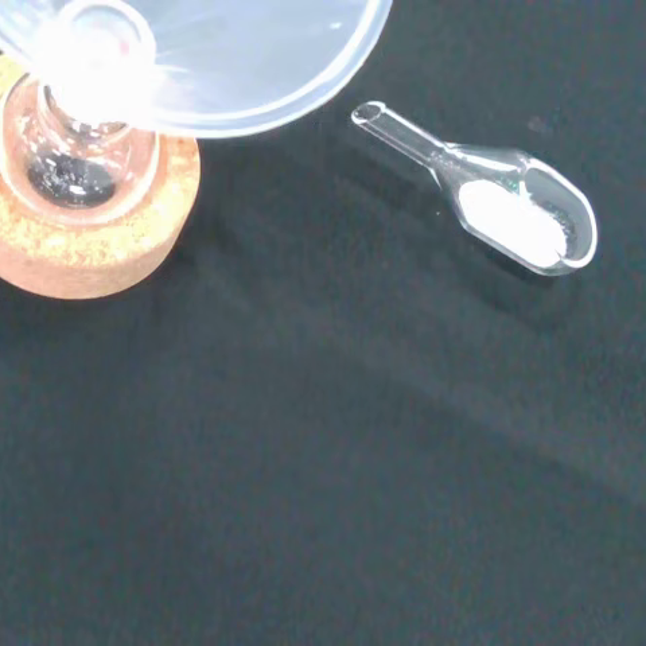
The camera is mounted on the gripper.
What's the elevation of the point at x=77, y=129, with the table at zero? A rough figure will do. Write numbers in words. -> five centimetres
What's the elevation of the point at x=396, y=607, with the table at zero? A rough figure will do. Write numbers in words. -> zero centimetres
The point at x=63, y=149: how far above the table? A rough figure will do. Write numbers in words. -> four centimetres
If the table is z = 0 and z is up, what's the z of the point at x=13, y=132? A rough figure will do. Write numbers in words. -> three centimetres
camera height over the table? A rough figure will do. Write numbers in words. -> twenty-six centimetres
